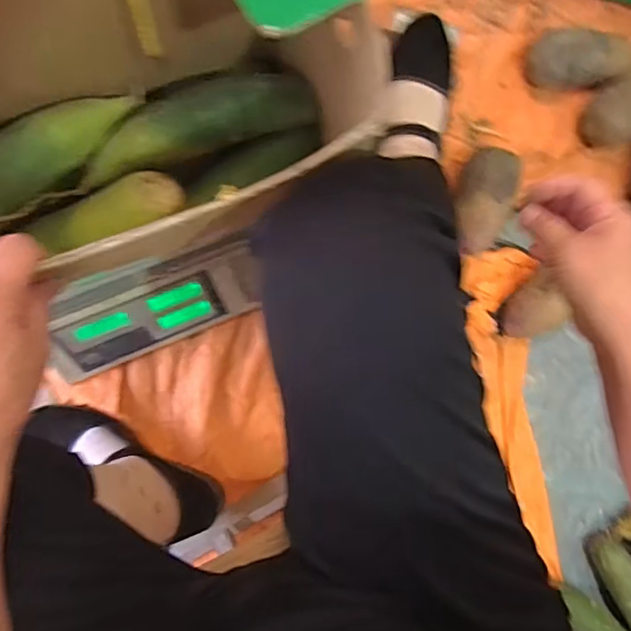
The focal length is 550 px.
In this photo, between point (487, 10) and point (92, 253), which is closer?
point (92, 253)

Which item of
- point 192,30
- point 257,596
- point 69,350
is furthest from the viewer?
point 69,350

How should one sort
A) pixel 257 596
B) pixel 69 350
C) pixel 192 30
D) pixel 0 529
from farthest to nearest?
pixel 69 350, pixel 192 30, pixel 257 596, pixel 0 529

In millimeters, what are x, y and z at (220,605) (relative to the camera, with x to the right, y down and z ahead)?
(-61, 187, 353)

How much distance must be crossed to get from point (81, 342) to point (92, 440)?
0.108 metres

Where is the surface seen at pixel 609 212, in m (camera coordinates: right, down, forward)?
(0.210, -0.073, 0.381)

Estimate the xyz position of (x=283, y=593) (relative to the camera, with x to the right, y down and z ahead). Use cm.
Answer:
(-2.0, 17.9, 34.9)

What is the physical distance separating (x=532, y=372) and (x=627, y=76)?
1.307 ft

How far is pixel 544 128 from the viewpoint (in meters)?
0.721

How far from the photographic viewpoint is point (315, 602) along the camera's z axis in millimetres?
336

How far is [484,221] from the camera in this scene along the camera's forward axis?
0.643m

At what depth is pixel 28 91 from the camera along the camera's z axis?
44.4 centimetres

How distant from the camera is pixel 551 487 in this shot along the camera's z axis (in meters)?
0.744

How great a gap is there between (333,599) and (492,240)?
46.7 centimetres

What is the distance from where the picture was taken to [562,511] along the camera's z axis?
753 mm

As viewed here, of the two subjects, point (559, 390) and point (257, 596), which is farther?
point (559, 390)

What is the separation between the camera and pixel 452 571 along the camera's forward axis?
0.311 m

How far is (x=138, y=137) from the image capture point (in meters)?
0.475

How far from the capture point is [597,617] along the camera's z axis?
0.695 meters

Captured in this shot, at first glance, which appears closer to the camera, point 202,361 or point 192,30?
point 192,30

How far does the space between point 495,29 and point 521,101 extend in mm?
97

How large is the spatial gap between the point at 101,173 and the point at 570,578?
2.559ft

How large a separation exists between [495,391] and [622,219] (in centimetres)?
38.8
